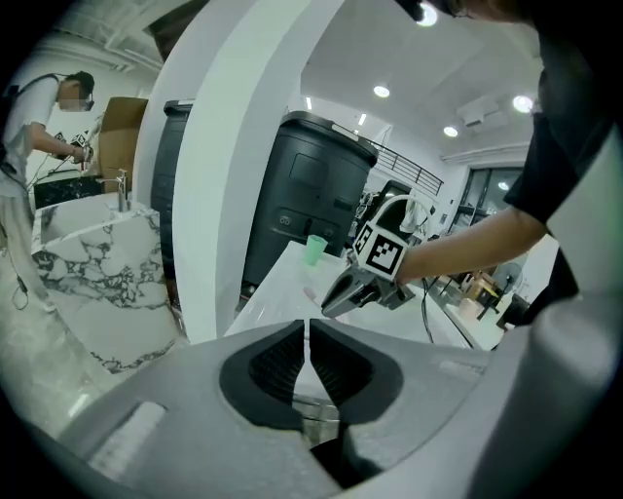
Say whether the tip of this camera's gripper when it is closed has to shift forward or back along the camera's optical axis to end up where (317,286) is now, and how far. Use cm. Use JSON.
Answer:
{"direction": "forward", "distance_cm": 33.0}

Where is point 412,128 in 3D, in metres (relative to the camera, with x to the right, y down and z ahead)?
(3.741, -4.195, 3.711)

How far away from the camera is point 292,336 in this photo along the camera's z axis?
0.279 feet

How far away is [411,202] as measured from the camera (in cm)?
82.3

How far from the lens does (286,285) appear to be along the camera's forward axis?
37.8 centimetres

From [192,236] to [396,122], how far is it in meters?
6.554

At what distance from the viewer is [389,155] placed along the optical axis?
4.594 m

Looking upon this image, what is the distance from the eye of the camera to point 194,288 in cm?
48.6

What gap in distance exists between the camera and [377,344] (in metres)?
0.066

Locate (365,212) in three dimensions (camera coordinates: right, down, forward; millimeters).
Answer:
(422, -239, 1004)

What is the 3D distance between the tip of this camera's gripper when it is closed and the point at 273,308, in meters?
0.214

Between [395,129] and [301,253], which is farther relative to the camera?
[395,129]

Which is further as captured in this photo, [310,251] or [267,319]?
[310,251]

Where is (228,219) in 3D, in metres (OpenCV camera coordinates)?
(-0.246, -0.083, 0.428)

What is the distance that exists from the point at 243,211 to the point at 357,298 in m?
0.471

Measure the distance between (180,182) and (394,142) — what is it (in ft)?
21.474

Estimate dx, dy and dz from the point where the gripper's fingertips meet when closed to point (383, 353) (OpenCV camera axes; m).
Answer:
(0.029, -0.001, -0.052)

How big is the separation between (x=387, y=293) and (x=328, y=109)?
21.229 feet

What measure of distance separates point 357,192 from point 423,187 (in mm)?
6386

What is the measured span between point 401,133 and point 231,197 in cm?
652.3

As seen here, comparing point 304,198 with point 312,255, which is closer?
point 312,255

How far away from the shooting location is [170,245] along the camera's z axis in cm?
75.1

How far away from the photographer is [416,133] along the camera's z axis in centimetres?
378.1

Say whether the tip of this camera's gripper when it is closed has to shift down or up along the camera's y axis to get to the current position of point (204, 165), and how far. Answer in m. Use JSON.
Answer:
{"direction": "up", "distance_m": 0.279}

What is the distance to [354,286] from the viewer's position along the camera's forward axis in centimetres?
24.7

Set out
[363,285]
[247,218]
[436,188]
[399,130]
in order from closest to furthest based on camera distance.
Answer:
1. [363,285]
2. [247,218]
3. [399,130]
4. [436,188]

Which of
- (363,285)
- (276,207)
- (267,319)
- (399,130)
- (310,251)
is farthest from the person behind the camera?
(399,130)
